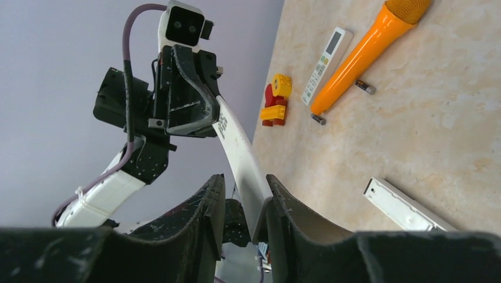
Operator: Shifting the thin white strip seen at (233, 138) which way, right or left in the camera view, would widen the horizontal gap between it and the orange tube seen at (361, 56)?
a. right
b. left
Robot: b
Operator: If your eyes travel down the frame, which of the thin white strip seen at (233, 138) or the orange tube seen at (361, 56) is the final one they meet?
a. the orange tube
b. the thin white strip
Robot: b
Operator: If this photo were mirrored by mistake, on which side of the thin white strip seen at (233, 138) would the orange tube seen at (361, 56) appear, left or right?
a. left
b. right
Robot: a
